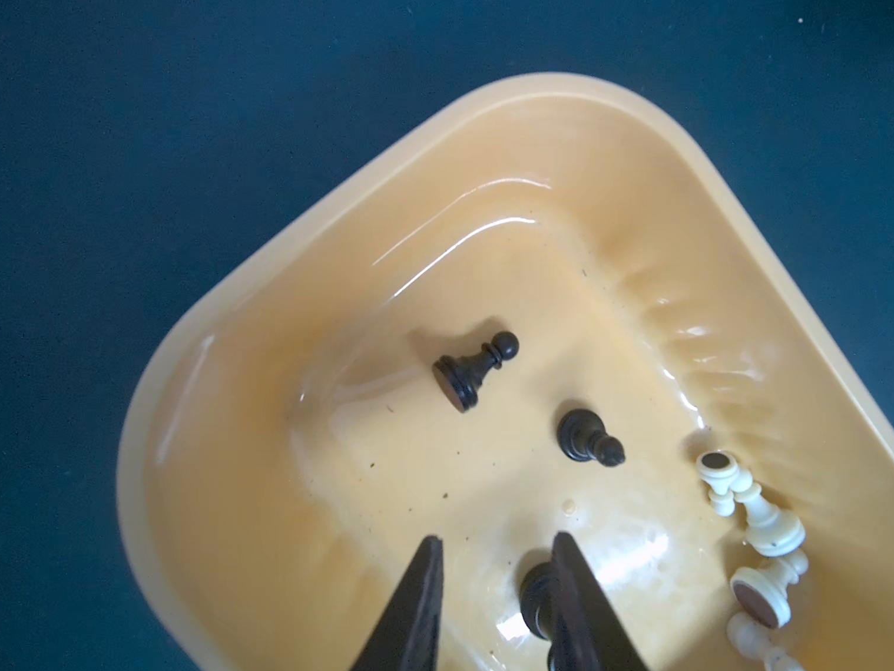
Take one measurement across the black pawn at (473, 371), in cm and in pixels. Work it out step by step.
True size ≈ 3.2 cm
Edge pixels: (443, 390), (518, 344)
Apparent size = √((518 − 443)² + (390 − 344)²) = 88 px
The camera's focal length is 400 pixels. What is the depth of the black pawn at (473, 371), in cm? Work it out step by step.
Depth = focal length × true size / apparent size = 400 × 3.2 / 88 = 14.5 cm
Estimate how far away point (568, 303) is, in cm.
15.8
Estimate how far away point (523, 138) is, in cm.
11.7
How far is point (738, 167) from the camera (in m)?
0.17
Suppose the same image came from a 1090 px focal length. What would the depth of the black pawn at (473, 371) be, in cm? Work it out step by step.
Depth = focal length × true size / apparent size = 1090 × 3.2 / 88 = 39.6 cm
